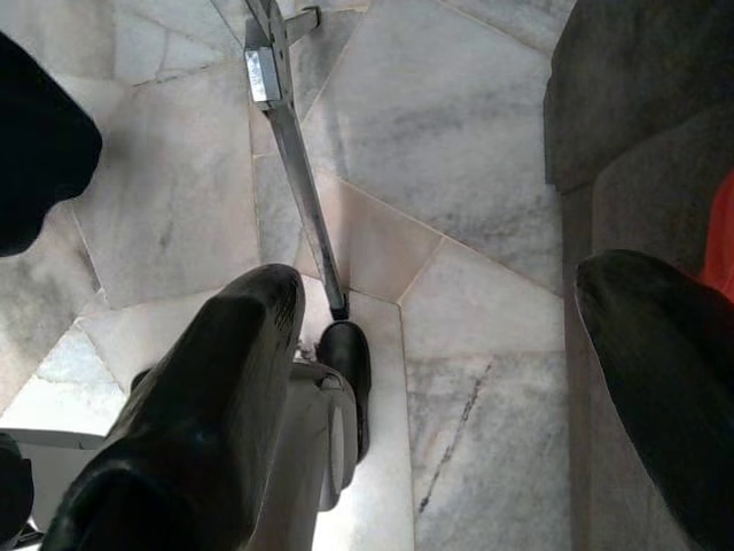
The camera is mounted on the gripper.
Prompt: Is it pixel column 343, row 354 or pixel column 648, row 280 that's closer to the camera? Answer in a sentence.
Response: Pixel column 648, row 280 is the nearer one.

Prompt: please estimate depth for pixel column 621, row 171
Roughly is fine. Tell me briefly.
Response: Close to 0.32 m.

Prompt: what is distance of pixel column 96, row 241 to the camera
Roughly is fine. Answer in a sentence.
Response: That's 0.65 m.

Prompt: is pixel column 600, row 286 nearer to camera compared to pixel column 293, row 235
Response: yes

